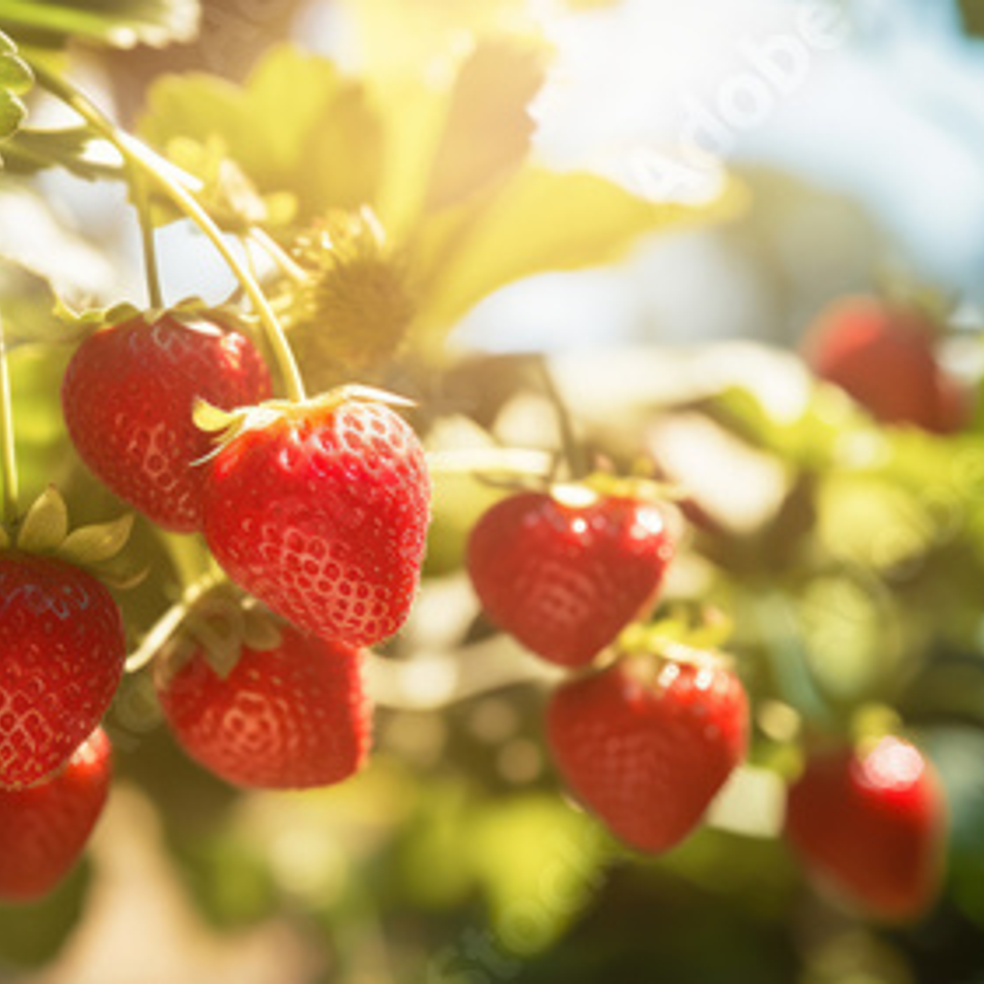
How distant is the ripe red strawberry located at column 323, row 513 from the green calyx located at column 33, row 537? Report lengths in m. 0.044
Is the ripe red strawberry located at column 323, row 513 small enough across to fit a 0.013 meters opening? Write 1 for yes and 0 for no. 0
